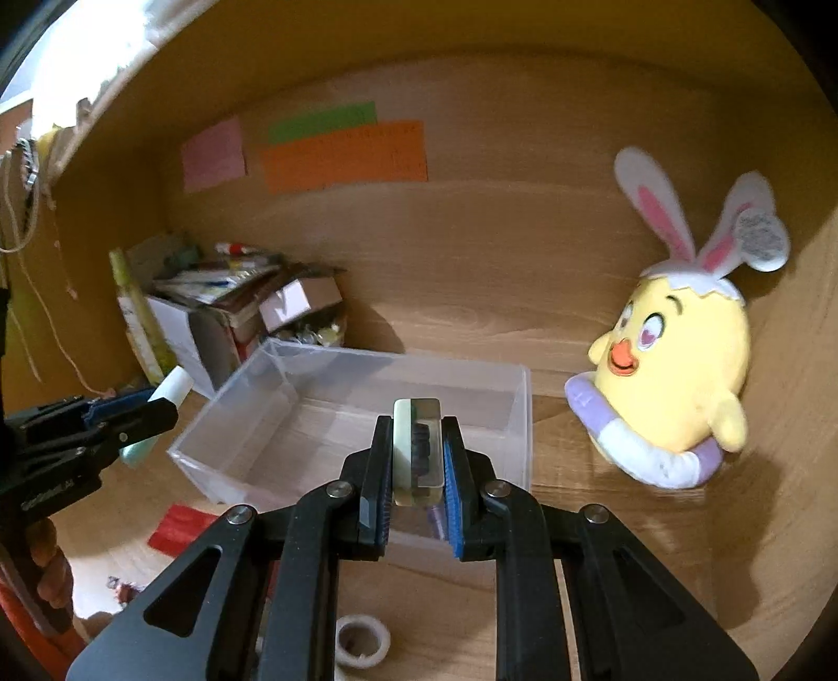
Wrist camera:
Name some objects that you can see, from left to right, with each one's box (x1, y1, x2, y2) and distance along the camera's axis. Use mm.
1. white box: [146, 295, 238, 398], 301 mm
2. red paper: [147, 504, 217, 557], 173 mm
3. pink sticky note: [181, 116, 246, 193], 326 mm
4. orange paper: [262, 121, 427, 192], 279 mm
5. green paper: [268, 102, 378, 144], 264 mm

